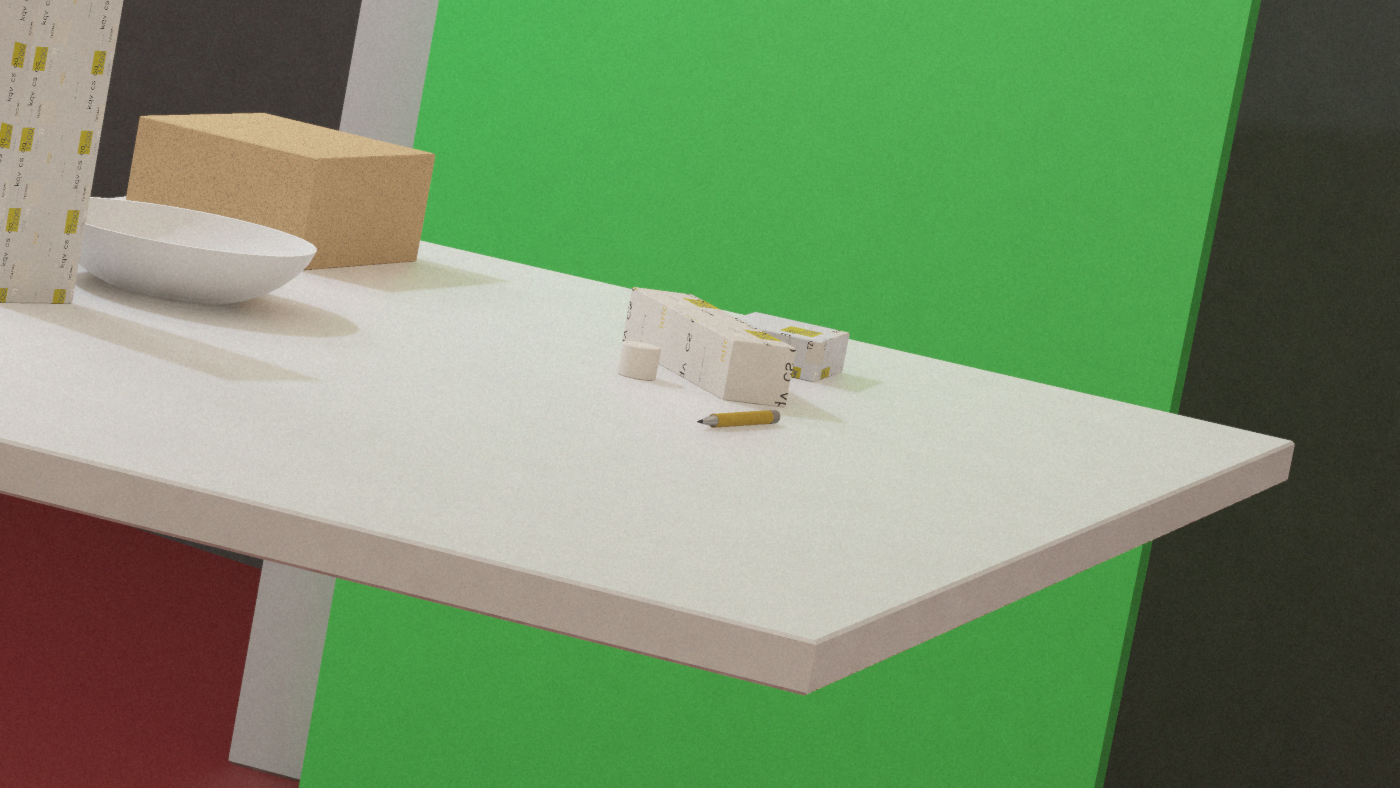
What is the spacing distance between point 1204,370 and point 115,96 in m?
1.60

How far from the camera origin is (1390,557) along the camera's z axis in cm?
581.2

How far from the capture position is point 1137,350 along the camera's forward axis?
17.110 feet

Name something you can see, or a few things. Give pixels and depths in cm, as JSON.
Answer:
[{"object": "bowl", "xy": [187, 253], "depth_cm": 348.4}, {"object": "box", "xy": [289, 182], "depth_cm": 378.6}]

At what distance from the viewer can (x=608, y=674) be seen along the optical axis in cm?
541.9

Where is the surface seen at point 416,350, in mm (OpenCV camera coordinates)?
(-186, -29, 3522)

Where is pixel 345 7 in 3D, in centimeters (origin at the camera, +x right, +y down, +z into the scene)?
(-43.6, -47.5, 658.9)

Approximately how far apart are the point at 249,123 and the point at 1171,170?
1.50m

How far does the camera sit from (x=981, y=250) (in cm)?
525.7

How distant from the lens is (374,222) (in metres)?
3.88

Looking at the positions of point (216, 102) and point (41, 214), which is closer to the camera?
point (41, 214)

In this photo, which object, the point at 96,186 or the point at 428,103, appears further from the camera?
the point at 96,186

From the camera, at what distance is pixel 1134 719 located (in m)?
5.99

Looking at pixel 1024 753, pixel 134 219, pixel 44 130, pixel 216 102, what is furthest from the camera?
pixel 216 102

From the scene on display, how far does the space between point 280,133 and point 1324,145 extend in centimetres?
219.6

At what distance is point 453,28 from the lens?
541.6 cm

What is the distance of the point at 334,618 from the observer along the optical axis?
18.081ft

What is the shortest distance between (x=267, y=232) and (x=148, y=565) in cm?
297.4
